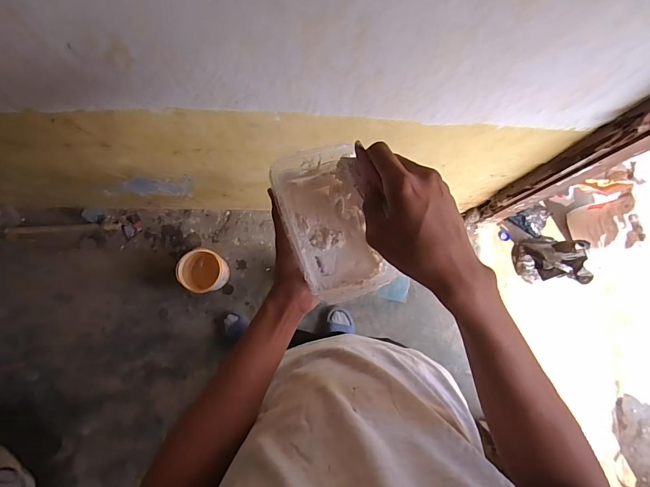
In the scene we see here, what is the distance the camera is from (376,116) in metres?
0.73

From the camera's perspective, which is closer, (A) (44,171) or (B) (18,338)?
(A) (44,171)

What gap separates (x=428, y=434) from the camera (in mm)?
329

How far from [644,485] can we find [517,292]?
2.882 feet

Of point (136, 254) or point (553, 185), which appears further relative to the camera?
point (136, 254)

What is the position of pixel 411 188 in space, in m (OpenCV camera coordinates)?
(0.072, -0.046, 0.300)

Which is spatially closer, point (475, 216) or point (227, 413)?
point (227, 413)

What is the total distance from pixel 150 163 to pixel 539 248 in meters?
1.41

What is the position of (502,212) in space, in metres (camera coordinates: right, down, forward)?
(0.632, -0.109, 1.290)

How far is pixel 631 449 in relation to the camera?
4.717 feet

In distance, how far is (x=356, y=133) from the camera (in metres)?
0.82

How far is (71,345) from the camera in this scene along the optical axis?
1432 millimetres

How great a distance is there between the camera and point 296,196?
18.17 inches

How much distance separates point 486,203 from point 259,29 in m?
1.07

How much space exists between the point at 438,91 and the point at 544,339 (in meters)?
1.29

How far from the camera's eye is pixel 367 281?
16.93 inches

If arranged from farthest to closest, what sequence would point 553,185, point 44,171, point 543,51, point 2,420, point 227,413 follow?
point 2,420 → point 44,171 → point 553,185 → point 543,51 → point 227,413

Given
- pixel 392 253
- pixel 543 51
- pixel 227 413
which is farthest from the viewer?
pixel 543 51

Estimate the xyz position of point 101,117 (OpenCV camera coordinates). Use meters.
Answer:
(-0.474, -0.267, 0.770)

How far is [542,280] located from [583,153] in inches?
29.61

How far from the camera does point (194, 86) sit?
0.65 m

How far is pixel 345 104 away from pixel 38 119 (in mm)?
656

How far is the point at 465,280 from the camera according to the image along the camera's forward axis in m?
0.30
